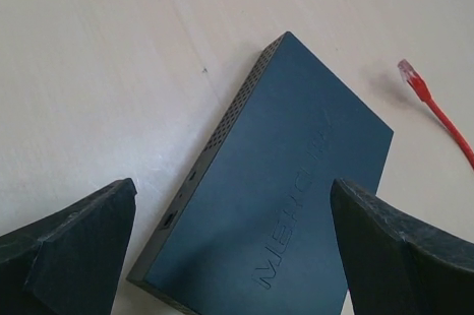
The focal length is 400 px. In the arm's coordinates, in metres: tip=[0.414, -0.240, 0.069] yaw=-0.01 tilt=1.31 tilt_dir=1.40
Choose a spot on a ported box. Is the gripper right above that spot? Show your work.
Ported box: pixel (241, 254)
Spot straight below the gripper: (197, 202)
Offset right in the picture ≈ 0.023 m
Offset up in the picture ≈ -0.021 m
Picture right, in the arm's axes = (cos(yaw), sin(yaw)) = (cos(-0.01), sin(-0.01)) = (1.000, -0.010)
Picture up, in the arm's axes = (-sin(yaw), cos(yaw)) = (0.010, 1.000)
Move = offset right * picture right + offset up * picture up = 0.023 * (1.000, -0.010) + (-0.021) * (0.010, 1.000) = (0.023, -0.021) m
Target = tip + move = (0.414, -0.240) + (0.023, -0.021) = (0.437, -0.261) m
Length of the move = sqrt(0.023^2 + (-0.021)^2) = 0.031 m
Lined up (within 0.02 m)? 0.031 >= 0.02, so no
